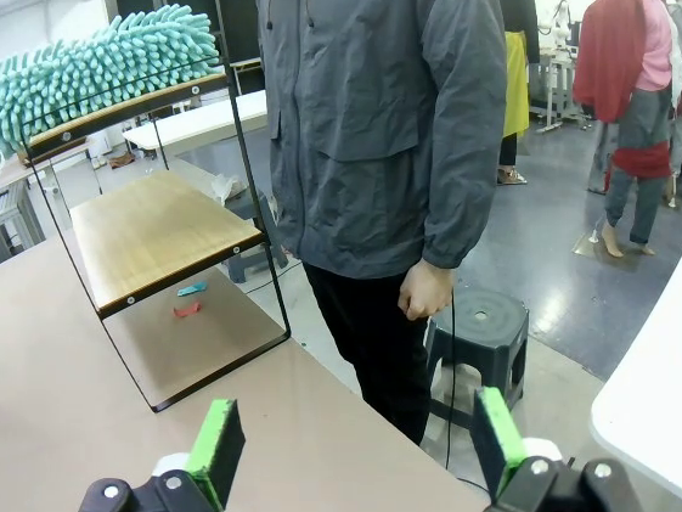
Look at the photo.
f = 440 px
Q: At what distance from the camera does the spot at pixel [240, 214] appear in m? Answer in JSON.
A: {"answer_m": 2.22}
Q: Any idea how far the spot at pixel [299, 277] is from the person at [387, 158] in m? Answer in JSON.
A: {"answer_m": 1.69}
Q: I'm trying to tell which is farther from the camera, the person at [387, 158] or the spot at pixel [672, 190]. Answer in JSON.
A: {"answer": "spot at pixel [672, 190]"}
